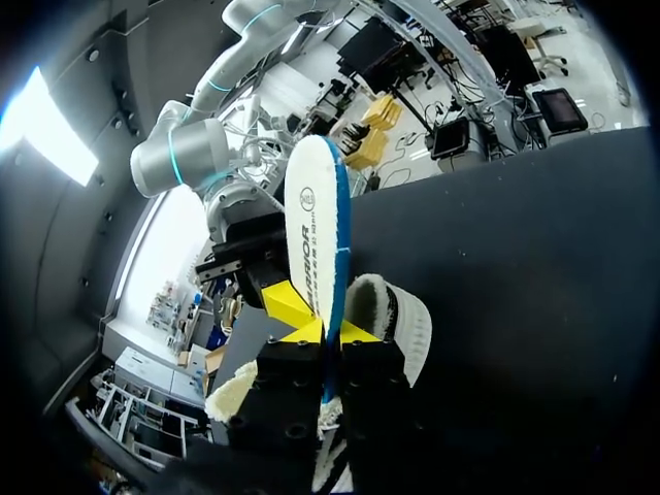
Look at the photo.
### Where along the depth axis is point column 229, row 372, counting from the camera? Answer in centimeters. Tell me briefly.
The camera is 44.7cm from point column 229, row 372.

### Where along the depth axis is point column 233, row 302, counting from the camera? Answer in centimeters. Tell me briefly.
The camera is 117.8cm from point column 233, row 302.

### Where along the depth axis is point column 347, row 385, counting from the camera? Answer in centimeters. Tell me briefly.
The camera is 6.7cm from point column 347, row 385.

### Where along the depth axis is point column 178, row 302, counting from the camera? Answer in centimeters. Tell me briefly.
The camera is 367.3cm from point column 178, row 302.

### Where along the depth axis is point column 333, row 190, counting from the camera? Answer in centimeters. Tell me briefly.
The camera is 8.9cm from point column 333, row 190.

### Where along the depth axis is point column 305, row 66, counting from the camera? Answer in centimeters. Tell me briefly.
The camera is 469.4cm from point column 305, row 66.

### how far point column 233, row 302 from point column 347, row 385
Answer in centimeters. Tell me briefly.
Just about 129.6cm.

